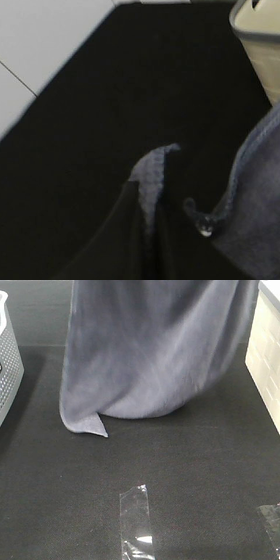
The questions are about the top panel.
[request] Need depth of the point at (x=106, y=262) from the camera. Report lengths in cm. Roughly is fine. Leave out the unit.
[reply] 7
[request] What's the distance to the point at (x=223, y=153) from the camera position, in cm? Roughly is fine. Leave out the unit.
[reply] 62
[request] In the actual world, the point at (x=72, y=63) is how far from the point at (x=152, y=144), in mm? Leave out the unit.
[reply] 435
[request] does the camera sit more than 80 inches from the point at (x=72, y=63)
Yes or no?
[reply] No
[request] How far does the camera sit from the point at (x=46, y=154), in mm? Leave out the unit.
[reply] 828
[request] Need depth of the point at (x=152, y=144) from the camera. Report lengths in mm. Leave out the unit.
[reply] 703
